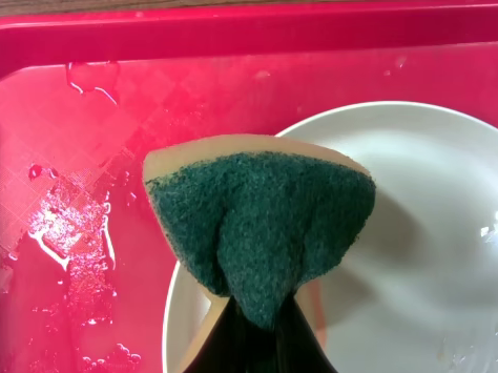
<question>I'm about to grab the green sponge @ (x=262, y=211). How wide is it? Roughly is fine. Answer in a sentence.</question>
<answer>I'd estimate 4 cm.</answer>
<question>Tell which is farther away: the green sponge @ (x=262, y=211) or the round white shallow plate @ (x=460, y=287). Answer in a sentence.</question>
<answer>The round white shallow plate is further away.</answer>
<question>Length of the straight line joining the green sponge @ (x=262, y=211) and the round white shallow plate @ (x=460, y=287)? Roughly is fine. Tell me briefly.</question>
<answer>Looks like 12 cm.</answer>
